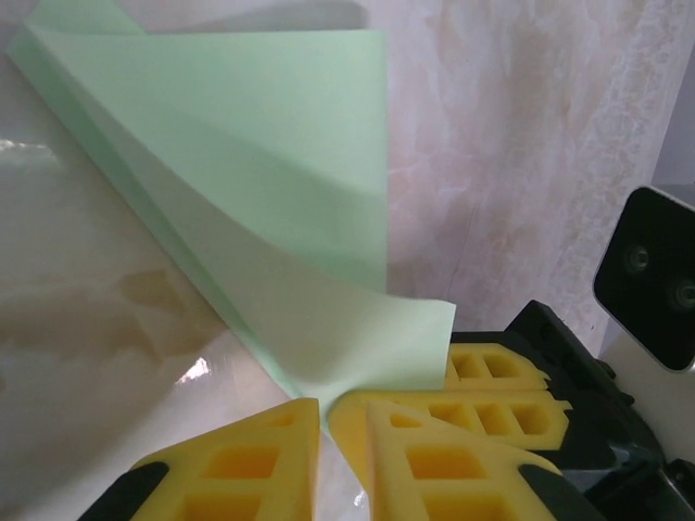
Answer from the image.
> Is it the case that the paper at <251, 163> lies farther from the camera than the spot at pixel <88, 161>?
Yep.
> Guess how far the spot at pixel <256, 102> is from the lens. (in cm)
It's about 8.9 centimetres away.
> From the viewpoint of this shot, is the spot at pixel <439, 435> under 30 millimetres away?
Nope.
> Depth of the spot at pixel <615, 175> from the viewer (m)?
Around 0.358 metres.
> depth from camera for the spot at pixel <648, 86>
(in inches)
It's roughly 14.4 inches from the lens.
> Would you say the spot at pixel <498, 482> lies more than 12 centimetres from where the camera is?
Nope.
